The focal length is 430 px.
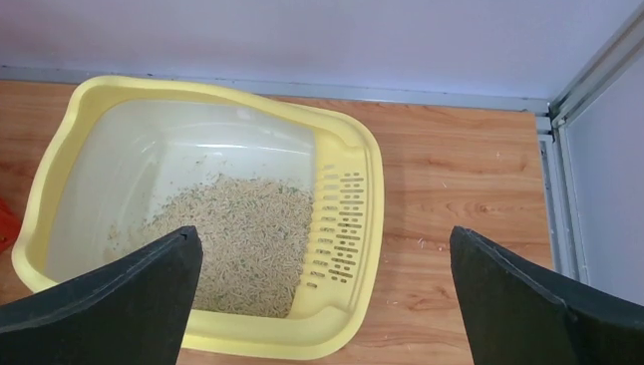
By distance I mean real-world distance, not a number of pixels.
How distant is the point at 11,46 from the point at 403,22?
0.555m

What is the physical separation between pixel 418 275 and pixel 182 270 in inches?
17.44

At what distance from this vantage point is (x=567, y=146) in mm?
631

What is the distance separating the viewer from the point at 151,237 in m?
0.543

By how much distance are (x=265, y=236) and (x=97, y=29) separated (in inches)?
14.08

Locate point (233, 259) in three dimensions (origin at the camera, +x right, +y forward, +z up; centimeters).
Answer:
(-10.9, 52.8, -9.5)

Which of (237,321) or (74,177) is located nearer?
(237,321)

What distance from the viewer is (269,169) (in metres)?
0.581

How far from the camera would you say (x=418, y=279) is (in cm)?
53.2

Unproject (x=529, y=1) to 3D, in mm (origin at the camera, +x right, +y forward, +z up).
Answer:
(235, 479, 204)

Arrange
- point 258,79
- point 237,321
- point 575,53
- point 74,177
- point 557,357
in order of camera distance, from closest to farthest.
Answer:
point 557,357 → point 237,321 → point 74,177 → point 575,53 → point 258,79

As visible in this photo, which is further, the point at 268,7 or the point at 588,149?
the point at 588,149

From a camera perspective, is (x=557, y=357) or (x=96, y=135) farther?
(x=96, y=135)

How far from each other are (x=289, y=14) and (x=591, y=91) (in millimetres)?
419

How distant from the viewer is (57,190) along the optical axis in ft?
1.443

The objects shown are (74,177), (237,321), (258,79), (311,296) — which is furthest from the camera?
(258,79)

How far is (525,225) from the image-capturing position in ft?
1.833

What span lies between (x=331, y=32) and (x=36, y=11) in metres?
0.378

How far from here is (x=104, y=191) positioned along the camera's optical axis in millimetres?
541

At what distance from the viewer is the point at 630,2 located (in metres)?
0.469

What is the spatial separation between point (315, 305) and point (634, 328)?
0.382 meters

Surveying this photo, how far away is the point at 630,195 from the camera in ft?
1.639

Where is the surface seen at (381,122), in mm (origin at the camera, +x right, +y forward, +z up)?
(86, 618, 87)
